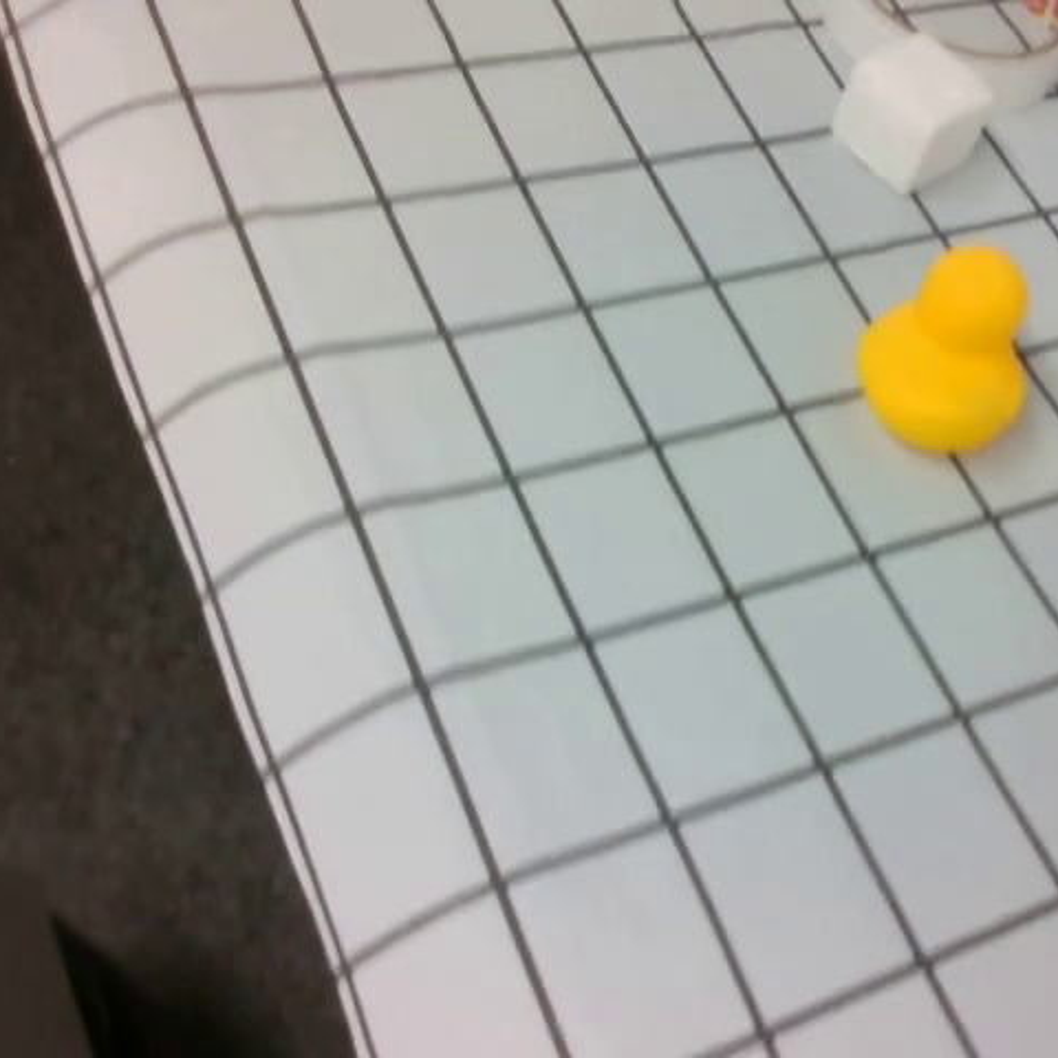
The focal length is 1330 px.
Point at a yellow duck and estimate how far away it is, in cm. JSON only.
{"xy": [940, 364], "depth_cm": 34.4}
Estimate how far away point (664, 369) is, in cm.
34.9
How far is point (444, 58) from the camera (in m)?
0.40
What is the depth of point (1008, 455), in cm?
36.1
